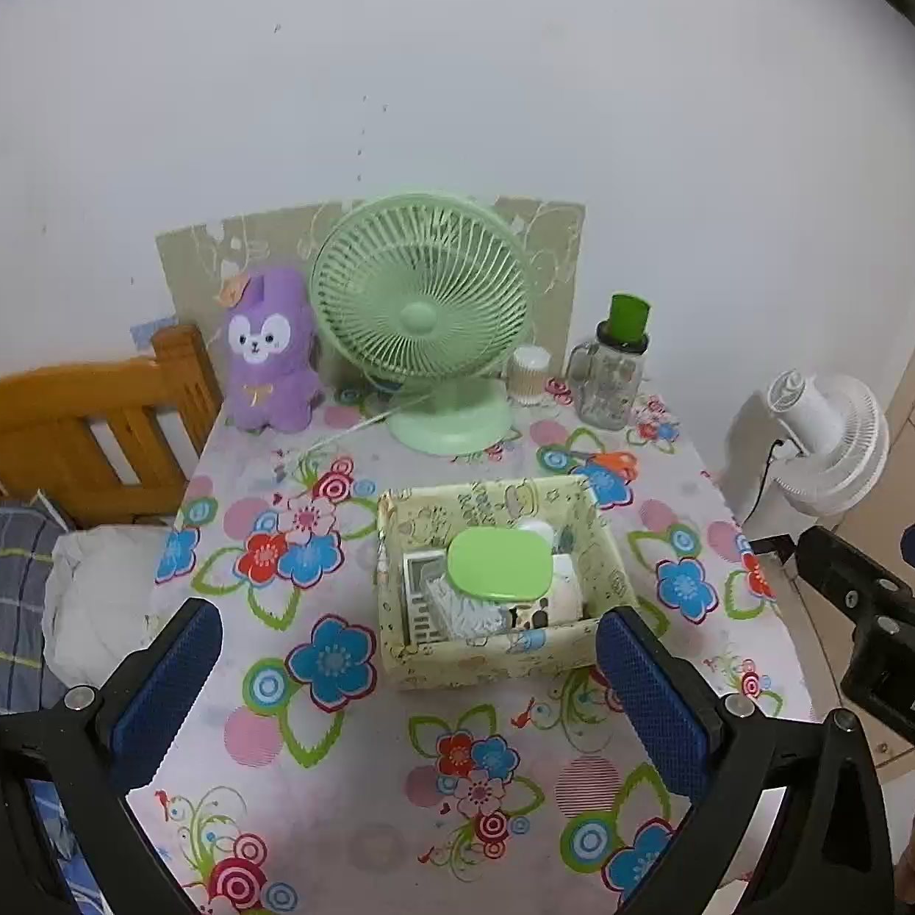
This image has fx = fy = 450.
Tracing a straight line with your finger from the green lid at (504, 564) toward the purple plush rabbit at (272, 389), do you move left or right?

left

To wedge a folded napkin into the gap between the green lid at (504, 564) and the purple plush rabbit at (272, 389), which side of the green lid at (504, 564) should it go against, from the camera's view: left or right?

left

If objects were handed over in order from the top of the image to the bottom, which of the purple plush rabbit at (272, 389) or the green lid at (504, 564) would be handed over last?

the green lid

